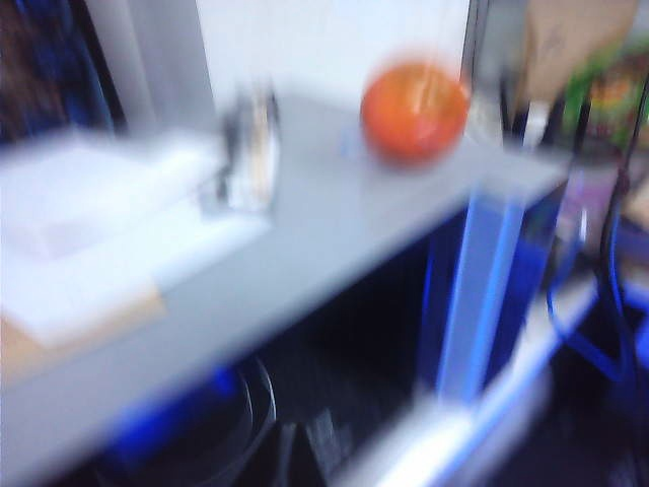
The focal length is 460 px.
Check whether the orange at 413,110 measures more than 17 cm from side to side. Return a boolean. -> False
How far does the orange at 413,110 lie from the point of view of this shot in centimetres? Just the number. -> 30.0
